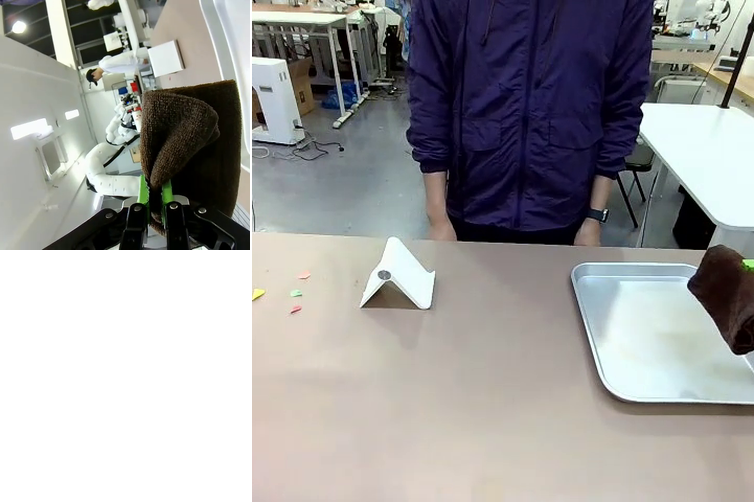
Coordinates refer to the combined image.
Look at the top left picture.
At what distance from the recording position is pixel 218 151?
0.134 m

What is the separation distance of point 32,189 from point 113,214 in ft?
8.260

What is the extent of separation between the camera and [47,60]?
3753mm

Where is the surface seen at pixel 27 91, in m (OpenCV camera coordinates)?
(-1.509, -0.532, 2.657)

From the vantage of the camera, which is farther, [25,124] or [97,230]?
[25,124]

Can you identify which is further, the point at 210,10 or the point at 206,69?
the point at 206,69

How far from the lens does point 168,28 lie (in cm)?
62.8

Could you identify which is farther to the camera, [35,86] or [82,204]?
[82,204]

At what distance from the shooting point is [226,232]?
0.073 meters

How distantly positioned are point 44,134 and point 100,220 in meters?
3.083

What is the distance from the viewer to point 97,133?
19.019 feet

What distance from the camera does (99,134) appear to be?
5801 millimetres

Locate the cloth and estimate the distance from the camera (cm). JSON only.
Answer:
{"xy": [188, 135], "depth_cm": 11.5}

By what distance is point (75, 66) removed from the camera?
17.616ft

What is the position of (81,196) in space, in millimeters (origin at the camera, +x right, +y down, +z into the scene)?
(-892, 1451, 3625)

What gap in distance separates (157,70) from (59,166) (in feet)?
9.630

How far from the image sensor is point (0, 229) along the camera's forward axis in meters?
1.369

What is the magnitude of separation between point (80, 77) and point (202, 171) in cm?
598.4
